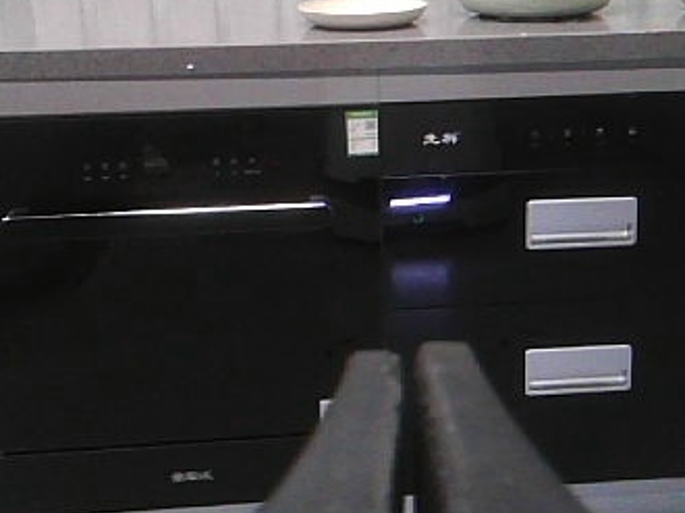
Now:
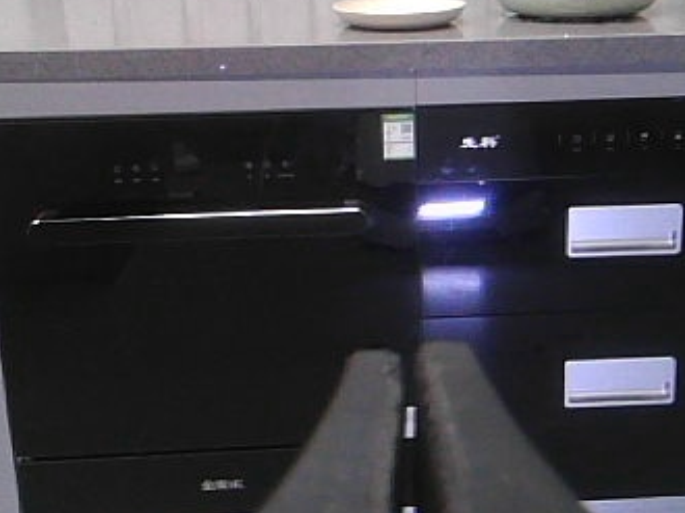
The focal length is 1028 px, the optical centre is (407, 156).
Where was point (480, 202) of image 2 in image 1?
[444, 196]
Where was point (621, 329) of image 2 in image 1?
[580, 318]
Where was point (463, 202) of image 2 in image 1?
[428, 196]
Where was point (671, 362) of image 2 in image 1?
[627, 350]
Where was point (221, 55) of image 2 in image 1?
[188, 54]
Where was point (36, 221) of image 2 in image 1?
[6, 218]
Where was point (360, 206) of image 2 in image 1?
[326, 201]
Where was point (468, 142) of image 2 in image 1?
[429, 138]
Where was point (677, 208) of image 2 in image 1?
[632, 201]
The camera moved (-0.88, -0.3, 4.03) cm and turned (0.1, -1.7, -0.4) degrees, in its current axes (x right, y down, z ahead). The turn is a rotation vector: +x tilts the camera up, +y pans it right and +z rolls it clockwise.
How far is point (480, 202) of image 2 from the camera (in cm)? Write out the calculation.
In image 1: (444, 196)
Lens distortion: small
Without the rotation = (444, 196) rotated by (-0.1, 1.7, 0.4) degrees = (474, 198)
Disparity in x = 474 - 480 = -6 px, too small to triangulate
Depth ≈ 143.0 cm
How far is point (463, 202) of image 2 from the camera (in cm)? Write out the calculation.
In image 1: (428, 196)
Lens distortion: small
Without the rotation = (428, 196) rotated by (-0.1, 1.7, 0.4) degrees = (458, 198)
Disparity in x = 458 - 463 = -5 px, too small to triangulate
Depth ≈ 142.9 cm
